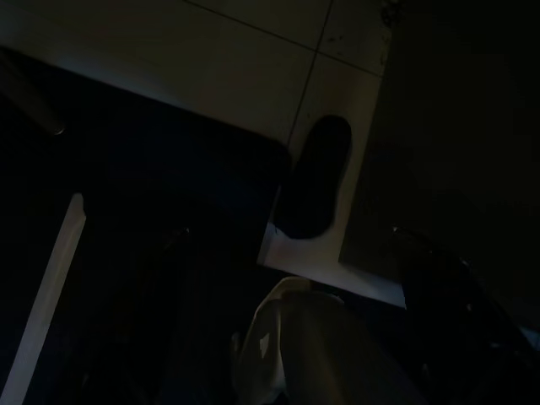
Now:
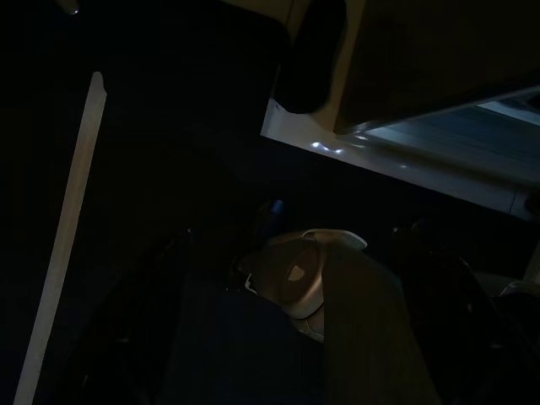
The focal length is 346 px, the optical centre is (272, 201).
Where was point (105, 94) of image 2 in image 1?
[84, 217]
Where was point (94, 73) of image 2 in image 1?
[75, 195]
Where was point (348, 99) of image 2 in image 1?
[356, 227]
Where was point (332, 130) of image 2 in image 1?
[338, 258]
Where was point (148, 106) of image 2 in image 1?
[132, 231]
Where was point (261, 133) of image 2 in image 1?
[258, 262]
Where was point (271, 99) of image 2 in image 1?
[269, 224]
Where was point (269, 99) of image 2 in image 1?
[267, 223]
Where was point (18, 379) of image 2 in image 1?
out of view
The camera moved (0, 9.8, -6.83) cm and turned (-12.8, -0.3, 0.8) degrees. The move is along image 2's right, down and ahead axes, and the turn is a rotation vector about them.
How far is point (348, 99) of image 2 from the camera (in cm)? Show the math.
In image 1: (356, 227)
Lens distortion: small
With the camera's turn undone = (356, 227) rotated by (12.8, 0.3, -0.8) degrees = (358, 148)
Parallax in y = 148 − 99 = 49 px
Pixels from centre = 148 − 201 = -53 px
Depth = (focal length × move down − pixels from centre × move ahead) ÷ parallax = (346 × 9.8 − (-53) × (-6.83)) ÷ 49 = (3390.8 − 361.99) ÷ 49 = 3028.81 ÷ 49 = 61.8 cm
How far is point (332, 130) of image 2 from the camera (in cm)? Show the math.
In image 1: (338, 258)
Lens distortion: small
With the camera's turn undone = (338, 258) rotated by (12.8, 0.3, -0.8) degrees = (339, 179)
Parallax in y = 179 − 130 = 49 px
Pixels from centre = 179 − 201 = -22 px
Depth = (focal length × move down − pixels from centre × move ahead) ÷ parallax = (346 × 9.8 − (-22) × (-6.83)) ÷ 49 = (3390.8 − 150.26) ÷ 49 = 3240.54 ÷ 49 = 66.1 cm
